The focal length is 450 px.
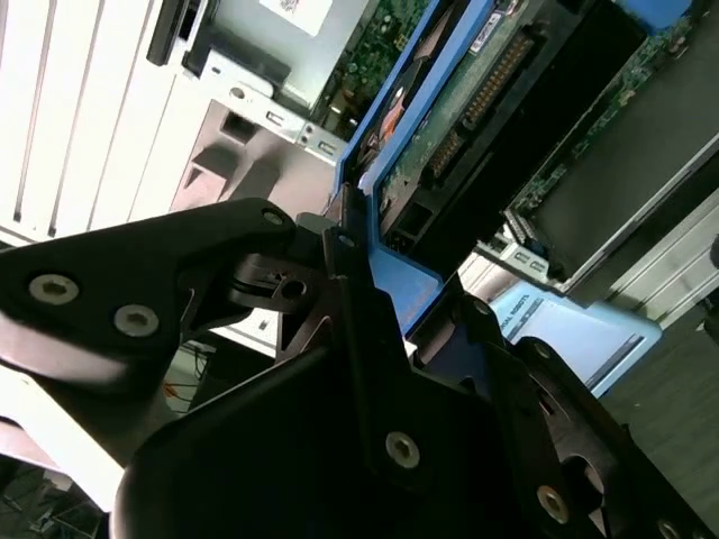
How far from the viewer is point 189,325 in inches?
3.71

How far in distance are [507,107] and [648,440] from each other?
7.664 feet

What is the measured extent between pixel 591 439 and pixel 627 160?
338 mm

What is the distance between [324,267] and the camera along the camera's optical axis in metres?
0.111

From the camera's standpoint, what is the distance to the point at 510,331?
539 mm

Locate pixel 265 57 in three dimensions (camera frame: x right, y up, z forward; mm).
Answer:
(-57, 129, 274)

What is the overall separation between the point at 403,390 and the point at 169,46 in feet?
0.890

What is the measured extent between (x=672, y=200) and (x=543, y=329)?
26.7cm

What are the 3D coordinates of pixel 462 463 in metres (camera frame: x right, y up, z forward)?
(0.018, -0.033, 0.075)

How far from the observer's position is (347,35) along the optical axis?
268mm

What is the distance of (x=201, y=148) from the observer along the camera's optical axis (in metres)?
0.464

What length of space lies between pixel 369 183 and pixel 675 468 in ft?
8.373

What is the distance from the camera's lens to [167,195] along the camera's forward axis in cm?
50.1

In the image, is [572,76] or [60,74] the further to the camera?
[60,74]

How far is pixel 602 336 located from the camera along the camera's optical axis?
1.807 feet

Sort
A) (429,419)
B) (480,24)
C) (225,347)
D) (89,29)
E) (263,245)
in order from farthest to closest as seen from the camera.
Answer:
(225,347) > (89,29) > (480,24) > (263,245) > (429,419)

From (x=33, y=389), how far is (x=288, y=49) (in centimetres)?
25.8

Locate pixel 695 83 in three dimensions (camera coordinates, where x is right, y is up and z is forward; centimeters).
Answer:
(25.8, 14.0, 33.7)

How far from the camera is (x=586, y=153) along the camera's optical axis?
43.7cm

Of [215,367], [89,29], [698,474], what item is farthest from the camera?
[698,474]

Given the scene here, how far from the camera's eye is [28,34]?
416 mm

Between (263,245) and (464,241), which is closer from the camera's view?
(263,245)
